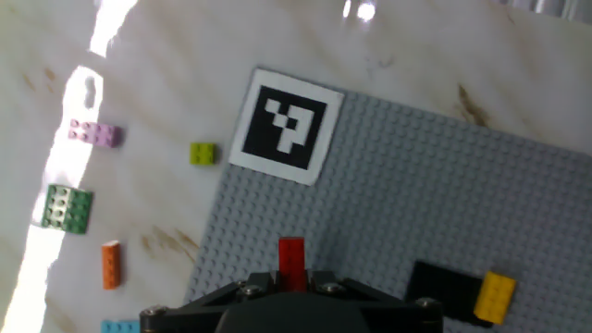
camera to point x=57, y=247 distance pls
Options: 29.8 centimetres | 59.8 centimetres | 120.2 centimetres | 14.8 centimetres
29.8 centimetres

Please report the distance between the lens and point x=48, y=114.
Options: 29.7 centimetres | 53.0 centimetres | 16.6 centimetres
29.7 centimetres

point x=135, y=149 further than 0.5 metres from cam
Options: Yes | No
No

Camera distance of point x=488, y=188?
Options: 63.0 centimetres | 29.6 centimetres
29.6 centimetres

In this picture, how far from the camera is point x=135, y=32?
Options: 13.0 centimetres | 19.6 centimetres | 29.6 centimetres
29.6 centimetres

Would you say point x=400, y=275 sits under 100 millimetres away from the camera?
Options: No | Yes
No

